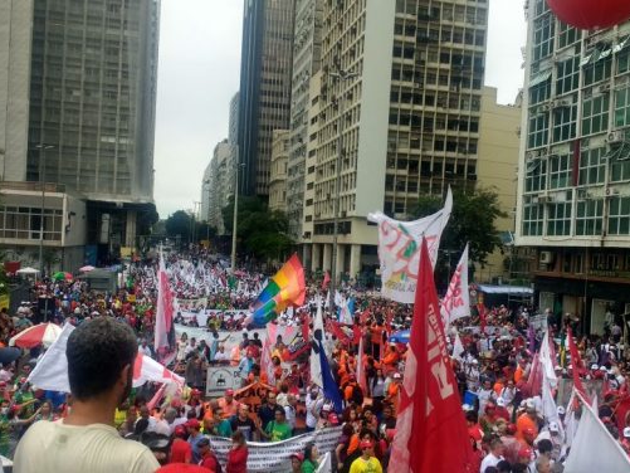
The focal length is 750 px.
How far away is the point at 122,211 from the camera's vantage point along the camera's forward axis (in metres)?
76.2

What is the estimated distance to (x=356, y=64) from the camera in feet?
222

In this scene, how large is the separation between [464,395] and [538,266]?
101 ft

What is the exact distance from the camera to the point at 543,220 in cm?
4142

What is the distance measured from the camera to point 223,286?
134 ft

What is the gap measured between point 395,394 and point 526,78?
115 ft

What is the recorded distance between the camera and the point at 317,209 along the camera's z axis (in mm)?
79568

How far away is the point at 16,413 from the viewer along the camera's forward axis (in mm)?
10870

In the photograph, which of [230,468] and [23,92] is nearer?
[230,468]

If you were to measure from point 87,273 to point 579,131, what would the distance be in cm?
2540

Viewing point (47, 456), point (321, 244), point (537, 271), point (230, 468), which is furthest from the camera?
point (321, 244)

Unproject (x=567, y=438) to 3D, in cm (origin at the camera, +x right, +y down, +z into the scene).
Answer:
(354, 283, 1058)

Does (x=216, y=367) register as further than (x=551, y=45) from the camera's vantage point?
No

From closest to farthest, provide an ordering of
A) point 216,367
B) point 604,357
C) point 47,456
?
point 47,456, point 216,367, point 604,357

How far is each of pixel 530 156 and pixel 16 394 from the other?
35970 millimetres

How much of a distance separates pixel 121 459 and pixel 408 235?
576 inches

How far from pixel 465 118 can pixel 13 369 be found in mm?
57937

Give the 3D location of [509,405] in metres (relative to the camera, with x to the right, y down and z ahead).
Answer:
(3.43, 2.98, 13.27)

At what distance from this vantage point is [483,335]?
23874mm

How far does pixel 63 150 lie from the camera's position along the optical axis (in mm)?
65444

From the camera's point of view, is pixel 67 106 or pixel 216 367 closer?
pixel 216 367

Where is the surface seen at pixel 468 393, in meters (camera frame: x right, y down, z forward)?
(2.92, 2.98, 14.35)

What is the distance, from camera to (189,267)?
53.9m
